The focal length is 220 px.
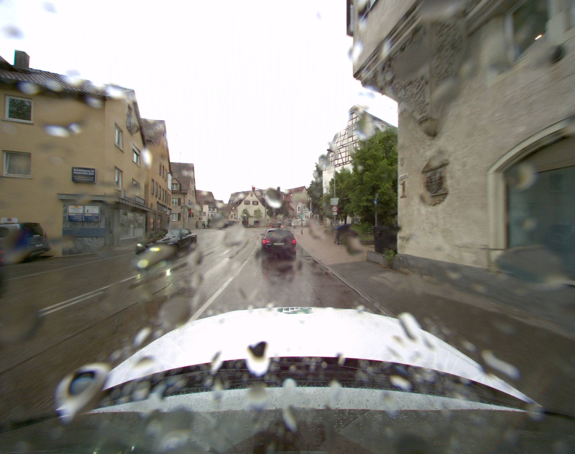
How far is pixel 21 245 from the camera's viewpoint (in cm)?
413

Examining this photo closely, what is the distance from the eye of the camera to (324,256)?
425 inches

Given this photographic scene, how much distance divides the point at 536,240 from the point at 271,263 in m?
7.38

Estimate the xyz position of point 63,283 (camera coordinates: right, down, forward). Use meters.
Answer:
(-6.43, 1.60, 6.06)

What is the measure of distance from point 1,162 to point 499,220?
65.4ft

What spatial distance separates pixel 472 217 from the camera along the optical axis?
4.42 m

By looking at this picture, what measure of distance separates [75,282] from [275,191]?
23.3 metres

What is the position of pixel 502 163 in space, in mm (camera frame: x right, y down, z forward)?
(3833, -1108, 3912)

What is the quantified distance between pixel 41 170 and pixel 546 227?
1952cm

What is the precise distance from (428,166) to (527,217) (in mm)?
2216

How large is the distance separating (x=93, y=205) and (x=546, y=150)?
57.6 ft

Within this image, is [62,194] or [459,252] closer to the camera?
[459,252]

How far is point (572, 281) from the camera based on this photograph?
2.99m

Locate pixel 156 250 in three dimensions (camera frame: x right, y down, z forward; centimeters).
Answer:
(-659, 118, 1048)

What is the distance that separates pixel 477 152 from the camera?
4.31m

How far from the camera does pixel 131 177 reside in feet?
55.3

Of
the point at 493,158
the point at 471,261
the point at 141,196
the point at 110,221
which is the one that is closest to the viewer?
the point at 493,158

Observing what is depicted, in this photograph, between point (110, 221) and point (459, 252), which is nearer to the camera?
point (459, 252)

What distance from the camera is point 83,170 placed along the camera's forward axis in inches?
470

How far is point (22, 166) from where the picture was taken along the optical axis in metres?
11.3

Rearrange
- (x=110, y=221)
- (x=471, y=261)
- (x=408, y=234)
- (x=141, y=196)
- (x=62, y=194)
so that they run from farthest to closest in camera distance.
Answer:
1. (x=141, y=196)
2. (x=110, y=221)
3. (x=62, y=194)
4. (x=408, y=234)
5. (x=471, y=261)

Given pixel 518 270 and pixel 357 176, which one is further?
pixel 357 176

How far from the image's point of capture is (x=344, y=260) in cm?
917
